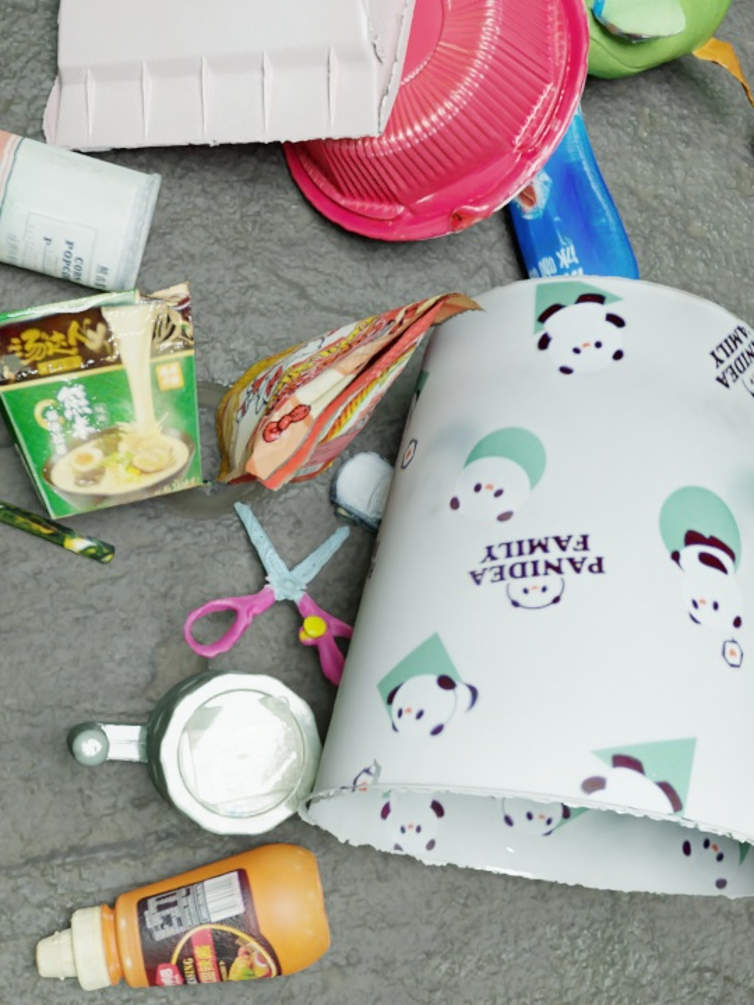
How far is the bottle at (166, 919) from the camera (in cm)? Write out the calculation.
Opposite edges: (36, 959), (325, 902)
Real size ≈ 15.3 cm
Size in the image = √((325 − 36)² + (959 − 902)²) = 295 px
Focal length ≈ 1280 px
Distance from the camera = focal length × real size ÷ size in the image = 1280 × 15.3 ÷ 295 = 66.4 cm
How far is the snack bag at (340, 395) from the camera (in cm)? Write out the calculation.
Opposite edges: (264, 486), (459, 293)
Real size ≈ 13.8 cm
Size in the image = √((459 − 264)² + (486 − 293)²) = 274 px
Distance from the camera = focal length × real size ÷ size in the image = 1280 × 13.8 ÷ 274 = 64.5 cm
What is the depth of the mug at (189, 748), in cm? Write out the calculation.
Opposite edges: (68, 748), (320, 748)
Real size ≈ 12.9 cm
Size in the image = 320 − 68 = 252 px
Distance from the camera = focal length × real size ÷ size in the image = 1280 × 12.9 ÷ 252 = 65.5 cm
